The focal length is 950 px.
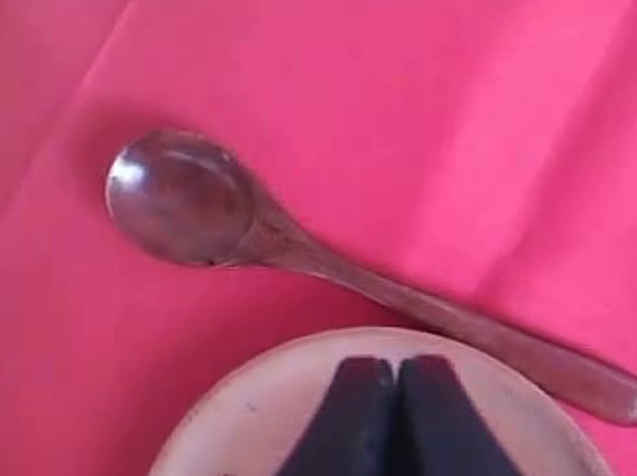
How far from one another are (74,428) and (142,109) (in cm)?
10.5

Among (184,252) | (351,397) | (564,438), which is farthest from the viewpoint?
(184,252)

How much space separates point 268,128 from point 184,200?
35mm

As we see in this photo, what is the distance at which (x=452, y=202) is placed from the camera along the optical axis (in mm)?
285

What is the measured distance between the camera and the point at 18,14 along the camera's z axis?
1.117 ft

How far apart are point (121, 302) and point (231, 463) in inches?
2.55

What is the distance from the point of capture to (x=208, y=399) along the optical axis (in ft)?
0.95

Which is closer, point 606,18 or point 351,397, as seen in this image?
point 351,397

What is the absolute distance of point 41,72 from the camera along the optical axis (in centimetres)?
33.5

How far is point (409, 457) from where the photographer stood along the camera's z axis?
0.10 meters

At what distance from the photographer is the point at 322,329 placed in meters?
0.29

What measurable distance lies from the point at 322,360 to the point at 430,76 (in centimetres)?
9.2

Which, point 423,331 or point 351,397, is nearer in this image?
point 351,397

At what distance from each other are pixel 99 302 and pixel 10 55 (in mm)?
95

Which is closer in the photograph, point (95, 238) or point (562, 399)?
point (562, 399)

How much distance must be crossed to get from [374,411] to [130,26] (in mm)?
252

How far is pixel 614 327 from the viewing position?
0.27m

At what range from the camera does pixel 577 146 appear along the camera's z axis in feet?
0.90

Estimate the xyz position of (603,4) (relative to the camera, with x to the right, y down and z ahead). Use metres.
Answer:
(0.084, -0.069, 0.274)

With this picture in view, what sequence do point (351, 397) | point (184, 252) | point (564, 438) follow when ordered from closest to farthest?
1. point (351, 397)
2. point (564, 438)
3. point (184, 252)

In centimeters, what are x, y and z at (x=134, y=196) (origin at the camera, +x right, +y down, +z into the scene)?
(-5.8, -1.4, 30.9)

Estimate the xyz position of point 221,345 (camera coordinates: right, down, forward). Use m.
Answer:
(-0.030, 0.033, 0.305)

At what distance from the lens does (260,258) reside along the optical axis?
301 millimetres
